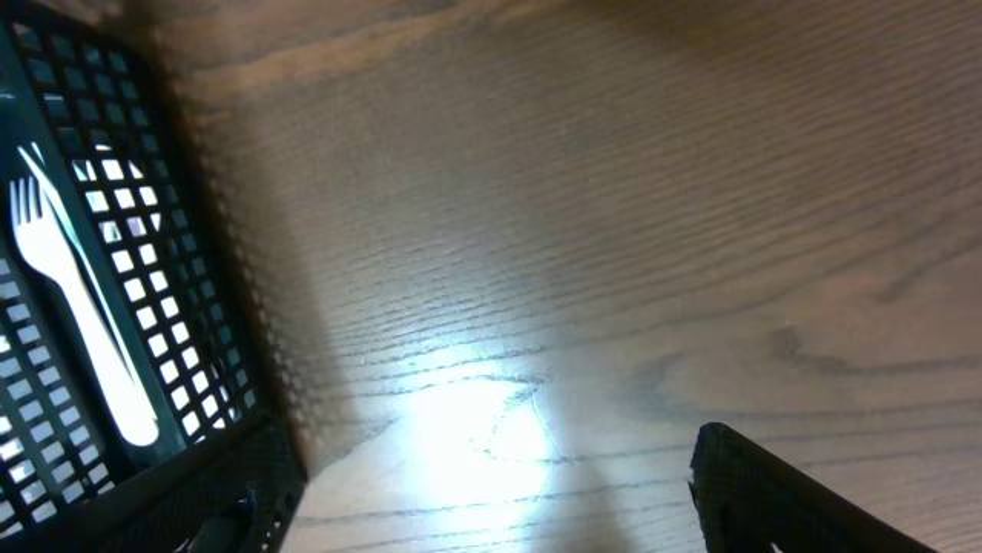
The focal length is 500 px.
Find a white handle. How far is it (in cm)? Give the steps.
Pixel: (131, 412)
Edge pixels: (66, 280), (147, 444)
Size in pixels = sqrt((147 - 66)**2 + (444 - 280)**2) = 183 px
Real size ~ 10.2 cm
Distance from the camera = focal length * real size / size in pixels = 500 * 10.2 / 183 = 27.9 cm
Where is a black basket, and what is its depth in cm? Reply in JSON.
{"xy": [83, 114], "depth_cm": 19.4}
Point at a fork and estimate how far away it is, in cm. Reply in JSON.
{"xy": [39, 237], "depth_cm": 25.9}
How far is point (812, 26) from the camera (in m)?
0.22
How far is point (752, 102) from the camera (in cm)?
22.8
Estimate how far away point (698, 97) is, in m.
0.23
